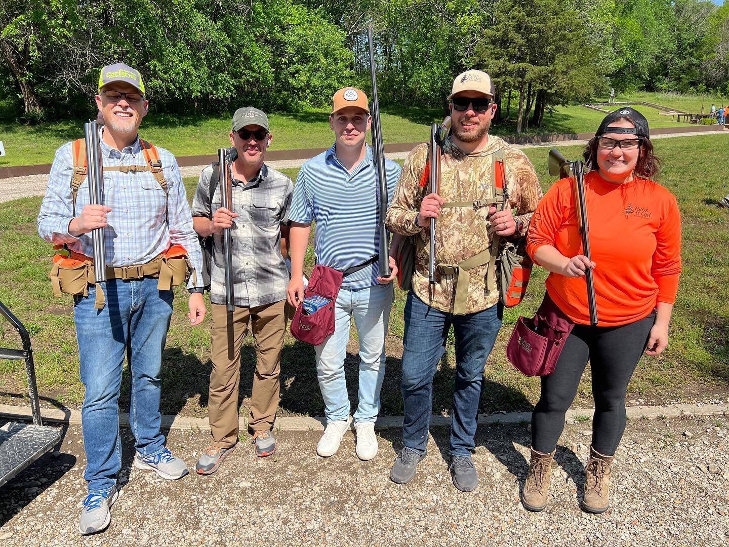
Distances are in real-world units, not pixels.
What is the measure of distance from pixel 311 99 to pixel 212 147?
43.2 ft

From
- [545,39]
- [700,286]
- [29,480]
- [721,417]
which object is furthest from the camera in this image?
[545,39]

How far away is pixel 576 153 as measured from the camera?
20.9m

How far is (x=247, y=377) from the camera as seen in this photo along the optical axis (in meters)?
5.00

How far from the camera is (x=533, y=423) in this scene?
3.30 meters

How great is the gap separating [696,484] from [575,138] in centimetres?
2950

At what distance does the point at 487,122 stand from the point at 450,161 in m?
0.30

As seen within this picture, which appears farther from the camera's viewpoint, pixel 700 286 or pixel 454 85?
pixel 700 286

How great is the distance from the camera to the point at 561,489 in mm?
3480

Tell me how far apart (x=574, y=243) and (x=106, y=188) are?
264 cm

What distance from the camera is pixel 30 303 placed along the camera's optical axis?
655 centimetres

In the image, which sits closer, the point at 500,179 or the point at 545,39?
the point at 500,179

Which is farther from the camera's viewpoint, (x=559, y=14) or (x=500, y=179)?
(x=559, y=14)

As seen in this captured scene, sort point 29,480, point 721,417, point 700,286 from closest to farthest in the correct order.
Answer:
point 29,480
point 721,417
point 700,286

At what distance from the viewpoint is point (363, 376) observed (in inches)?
151

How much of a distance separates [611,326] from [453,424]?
49.3 inches

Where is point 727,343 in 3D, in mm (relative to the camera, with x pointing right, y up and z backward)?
(3752, -724, -5441)

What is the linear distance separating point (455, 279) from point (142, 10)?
2834cm

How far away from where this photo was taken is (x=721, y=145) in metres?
22.1

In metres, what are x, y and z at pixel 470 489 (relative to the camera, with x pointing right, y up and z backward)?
(0.69, -1.41, -3.45)

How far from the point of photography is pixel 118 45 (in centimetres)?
2641

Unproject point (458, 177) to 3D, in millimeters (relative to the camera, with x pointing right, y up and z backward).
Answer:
(559, 568, -3121)

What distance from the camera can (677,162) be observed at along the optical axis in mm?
17453
